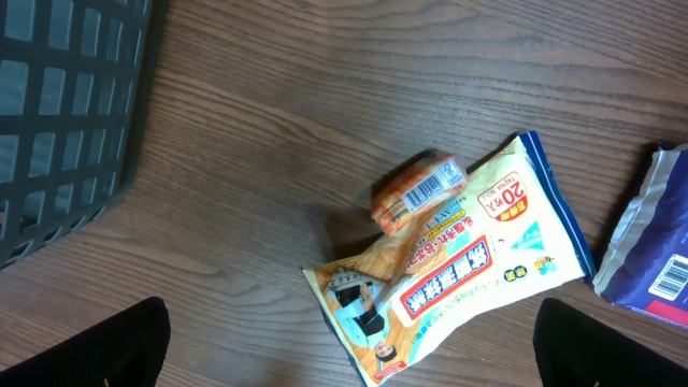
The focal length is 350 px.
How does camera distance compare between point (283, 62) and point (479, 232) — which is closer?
point (479, 232)

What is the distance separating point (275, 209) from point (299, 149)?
58 mm

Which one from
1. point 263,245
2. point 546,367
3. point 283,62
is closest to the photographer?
point 546,367

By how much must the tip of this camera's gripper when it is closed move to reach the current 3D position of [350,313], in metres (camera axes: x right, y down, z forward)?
(0.005, 0.057, 0.172)

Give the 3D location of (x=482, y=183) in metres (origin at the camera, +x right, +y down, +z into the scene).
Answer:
(0.108, -0.009, 0.277)

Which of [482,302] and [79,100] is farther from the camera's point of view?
[482,302]

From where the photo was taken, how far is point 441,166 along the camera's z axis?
24.9 cm

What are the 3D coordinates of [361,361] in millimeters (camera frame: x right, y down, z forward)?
(13, 138, 287)

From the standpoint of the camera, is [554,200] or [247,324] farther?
[247,324]

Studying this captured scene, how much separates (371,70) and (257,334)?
271mm

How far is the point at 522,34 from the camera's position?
0.28m

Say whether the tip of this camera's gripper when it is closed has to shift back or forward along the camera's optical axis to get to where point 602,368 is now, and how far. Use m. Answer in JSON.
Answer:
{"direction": "back", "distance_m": 0.032}

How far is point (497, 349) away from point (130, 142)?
382mm

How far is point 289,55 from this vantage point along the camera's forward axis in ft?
0.96

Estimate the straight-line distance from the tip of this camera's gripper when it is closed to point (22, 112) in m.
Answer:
0.19

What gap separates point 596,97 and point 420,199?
0.17 meters

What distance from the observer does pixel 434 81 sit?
0.945 ft

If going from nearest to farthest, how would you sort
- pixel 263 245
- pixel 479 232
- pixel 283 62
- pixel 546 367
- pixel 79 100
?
pixel 546 367 → pixel 79 100 → pixel 479 232 → pixel 283 62 → pixel 263 245

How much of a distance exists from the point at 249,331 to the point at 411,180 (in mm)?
222

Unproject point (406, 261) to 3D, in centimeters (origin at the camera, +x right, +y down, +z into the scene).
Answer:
(4.7, 5.2, 27.2)

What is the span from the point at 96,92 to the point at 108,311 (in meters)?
0.24

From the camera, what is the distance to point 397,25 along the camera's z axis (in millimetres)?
282

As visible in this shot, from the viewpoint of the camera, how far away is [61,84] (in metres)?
0.19

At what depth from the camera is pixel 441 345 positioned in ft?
1.09

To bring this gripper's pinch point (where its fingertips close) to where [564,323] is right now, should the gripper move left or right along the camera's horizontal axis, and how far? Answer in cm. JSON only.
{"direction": "right", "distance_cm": 4.9}

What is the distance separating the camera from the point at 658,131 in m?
0.28

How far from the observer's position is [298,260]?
1.070 ft
